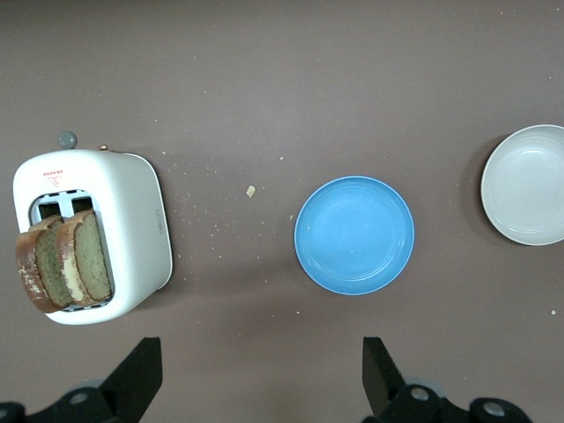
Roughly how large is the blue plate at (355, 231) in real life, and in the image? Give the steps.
Physical size ≈ 19.8 cm
Edges: (294, 235), (413, 235)
Size in pixels = 413 − 294 = 119 px
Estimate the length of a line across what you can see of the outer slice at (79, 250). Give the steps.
Physical size ≈ 10.1 cm
Edges: (72, 217), (91, 304)
Size in pixels = √((91 − 72)² + (304 − 217)²) = 89 px
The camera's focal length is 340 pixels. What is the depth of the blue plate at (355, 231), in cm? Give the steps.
Depth = focal length × physical size ÷ size in pixels = 340 × 19.8 ÷ 119 = 56.6 cm
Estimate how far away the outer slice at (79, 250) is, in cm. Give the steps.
Depth = focal length × physical size ÷ size in pixels = 340 × 10.1 ÷ 89 = 38.6 cm
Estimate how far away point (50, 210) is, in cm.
43.8
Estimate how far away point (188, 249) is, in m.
0.584
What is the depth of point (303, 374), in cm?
60.9
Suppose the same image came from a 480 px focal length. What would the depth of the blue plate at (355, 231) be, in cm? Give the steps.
Depth = focal length × physical size ÷ size in pixels = 480 × 19.8 ÷ 119 = 79.9 cm
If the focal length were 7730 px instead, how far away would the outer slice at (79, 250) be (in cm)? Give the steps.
Depth = focal length × physical size ÷ size in pixels = 7730 × 10.1 ÷ 89 = 877.2 cm
